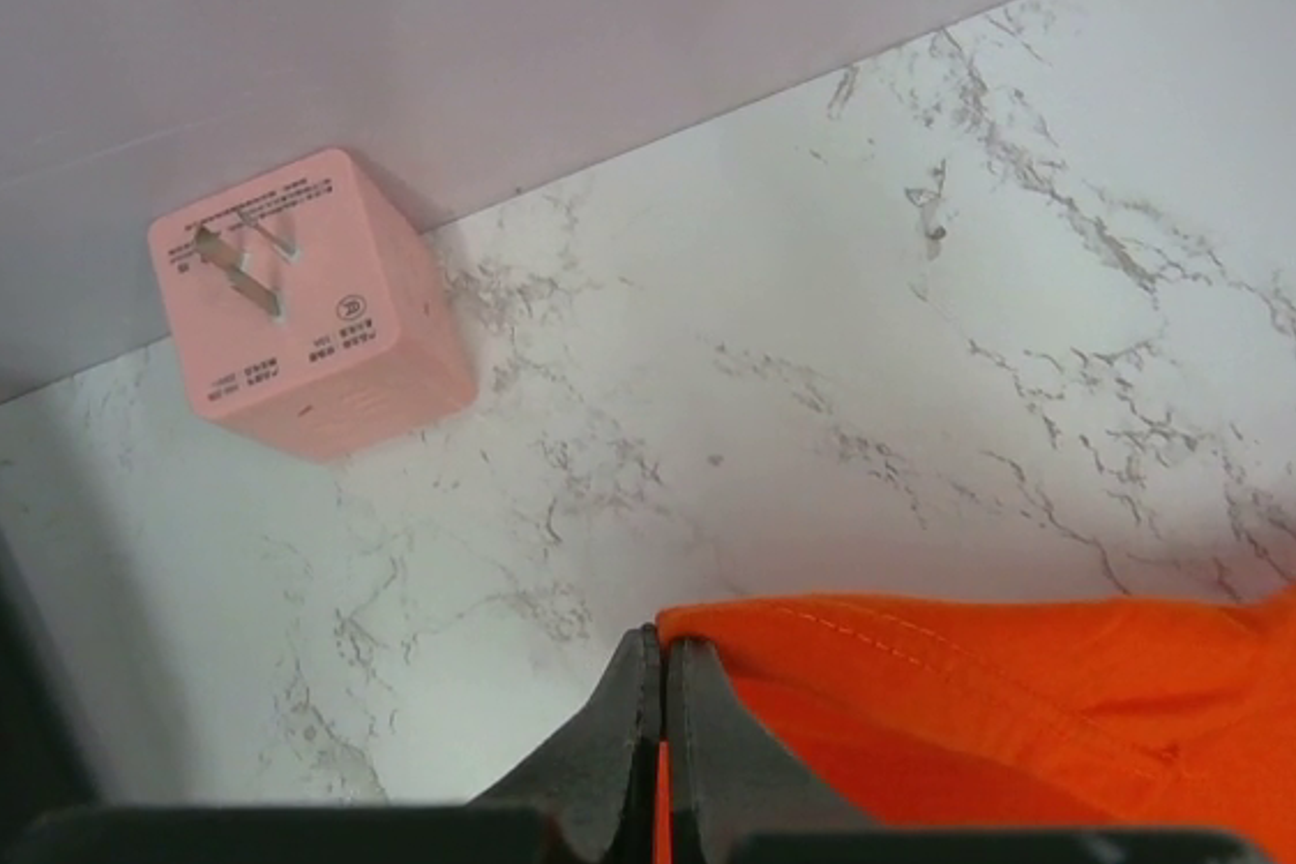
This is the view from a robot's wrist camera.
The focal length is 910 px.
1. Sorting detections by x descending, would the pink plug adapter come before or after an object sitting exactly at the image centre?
after
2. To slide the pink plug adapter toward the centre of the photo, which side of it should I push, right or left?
left
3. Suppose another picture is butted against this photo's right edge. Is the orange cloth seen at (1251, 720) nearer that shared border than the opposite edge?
yes
